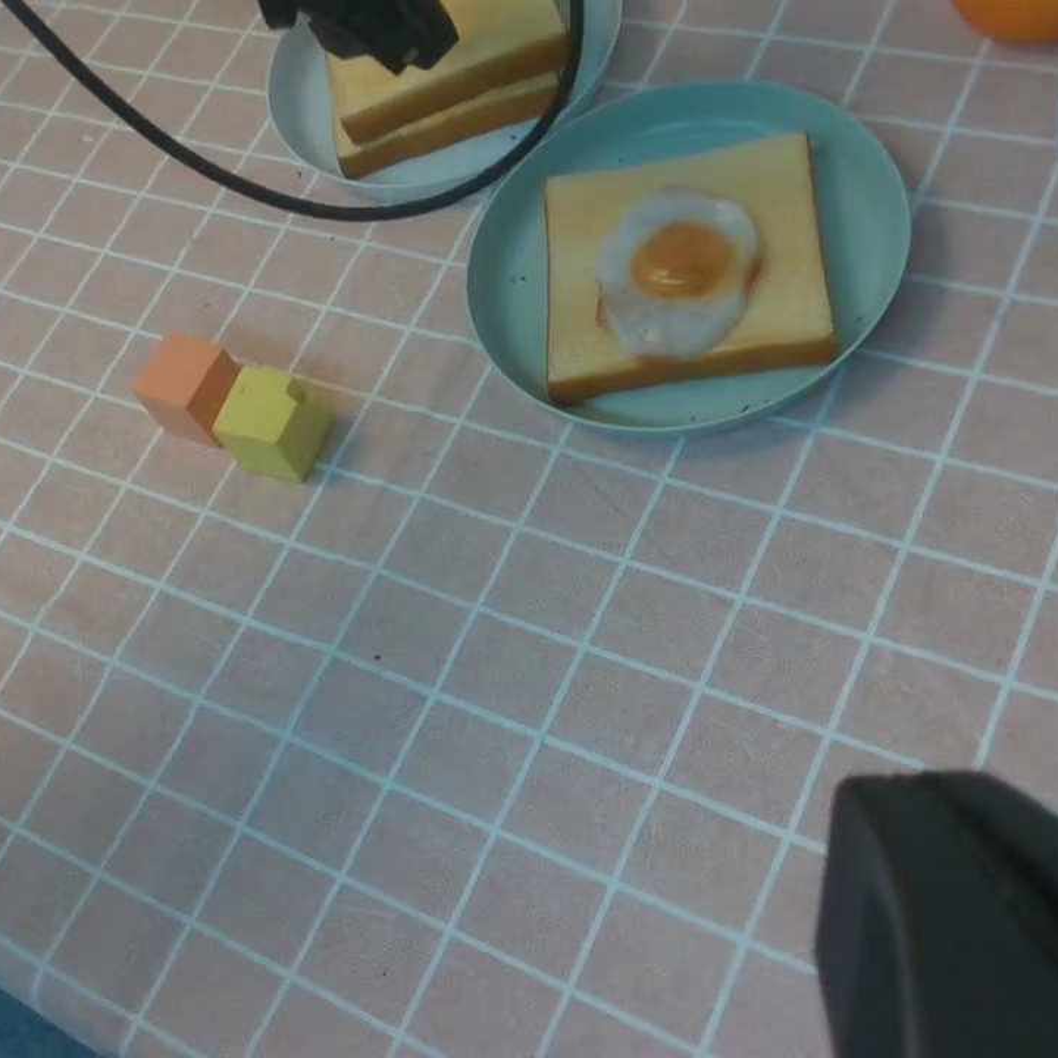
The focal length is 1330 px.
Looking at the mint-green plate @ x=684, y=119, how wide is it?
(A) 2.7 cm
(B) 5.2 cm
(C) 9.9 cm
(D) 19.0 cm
(D)
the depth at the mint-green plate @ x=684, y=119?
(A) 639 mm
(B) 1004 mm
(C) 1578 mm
(A)
